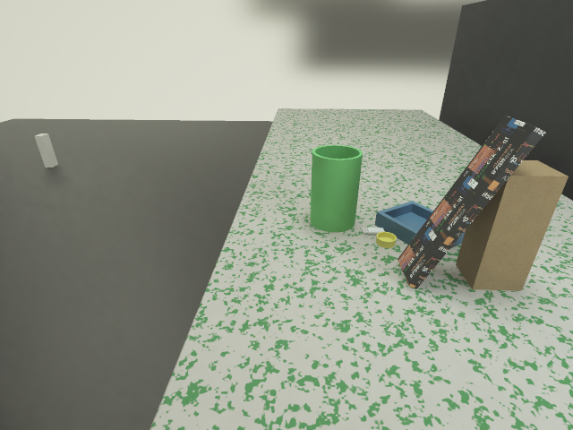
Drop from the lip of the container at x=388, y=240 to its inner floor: 0.9 centimeters
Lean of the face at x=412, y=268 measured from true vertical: 24 degrees
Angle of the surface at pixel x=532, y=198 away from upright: 0 degrees
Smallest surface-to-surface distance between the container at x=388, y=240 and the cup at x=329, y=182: 5.1 centimeters
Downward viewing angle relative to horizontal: 27 degrees
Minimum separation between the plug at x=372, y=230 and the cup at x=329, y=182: 1.8 centimeters
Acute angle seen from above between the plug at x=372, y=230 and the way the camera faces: 88 degrees
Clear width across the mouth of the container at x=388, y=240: 2.8 centimeters
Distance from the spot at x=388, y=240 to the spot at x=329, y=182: 13.5 centimeters
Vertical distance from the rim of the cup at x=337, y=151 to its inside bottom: 12.6 centimeters
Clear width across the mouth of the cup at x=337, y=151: 7.2 centimeters
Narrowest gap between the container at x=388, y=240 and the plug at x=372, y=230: 0.6 centimeters
